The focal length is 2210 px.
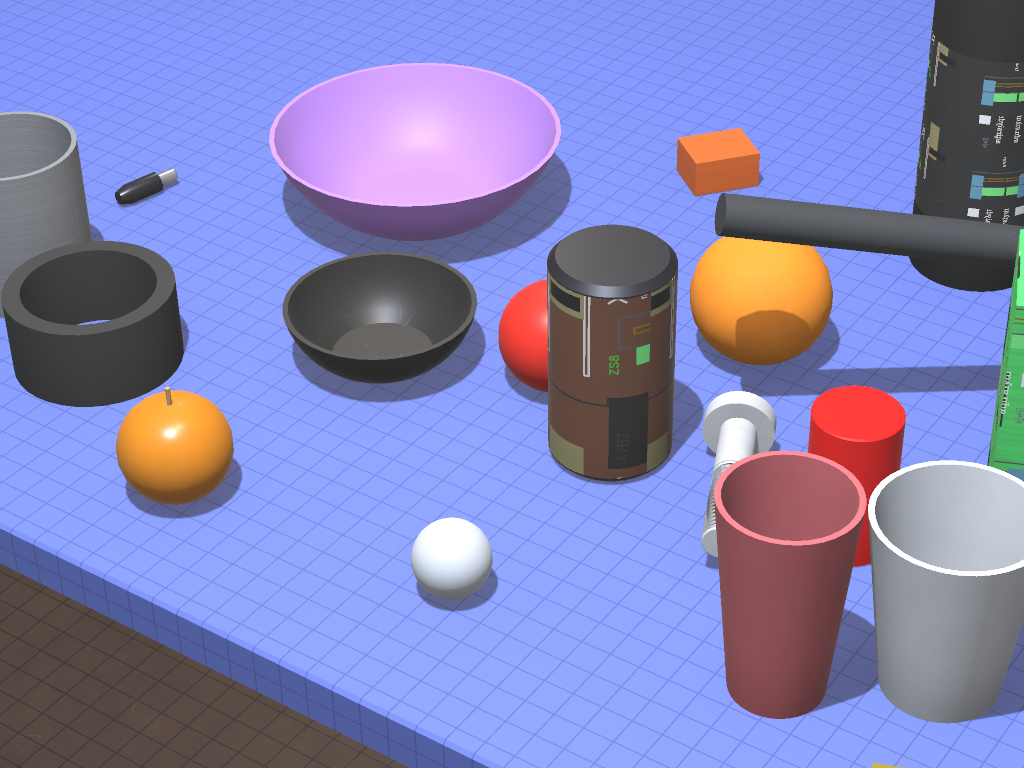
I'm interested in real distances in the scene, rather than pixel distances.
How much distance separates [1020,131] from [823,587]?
15.30 inches

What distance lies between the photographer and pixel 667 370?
1129 millimetres

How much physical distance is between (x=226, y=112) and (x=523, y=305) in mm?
382

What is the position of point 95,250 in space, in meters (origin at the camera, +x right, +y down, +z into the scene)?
(-0.238, -0.076, 1.259)

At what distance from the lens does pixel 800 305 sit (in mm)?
1196

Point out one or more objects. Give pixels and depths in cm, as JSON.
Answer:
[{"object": "bowl", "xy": [415, 147], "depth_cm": 142.5}, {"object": "ball", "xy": [451, 558], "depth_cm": 105.7}]

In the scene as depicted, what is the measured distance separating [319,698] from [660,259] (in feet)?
0.90

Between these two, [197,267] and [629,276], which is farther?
[197,267]

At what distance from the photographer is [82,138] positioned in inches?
57.59

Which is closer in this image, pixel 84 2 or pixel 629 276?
pixel 629 276

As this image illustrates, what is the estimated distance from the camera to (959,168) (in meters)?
1.25

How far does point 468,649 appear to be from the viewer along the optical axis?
1053mm

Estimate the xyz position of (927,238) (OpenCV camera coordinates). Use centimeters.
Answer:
(21.1, -7.4, 112.0)

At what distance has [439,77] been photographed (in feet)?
4.68

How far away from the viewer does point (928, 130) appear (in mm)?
1266

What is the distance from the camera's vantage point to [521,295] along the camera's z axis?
3.944ft

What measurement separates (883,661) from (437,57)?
0.68m

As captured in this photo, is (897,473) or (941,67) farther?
(941,67)
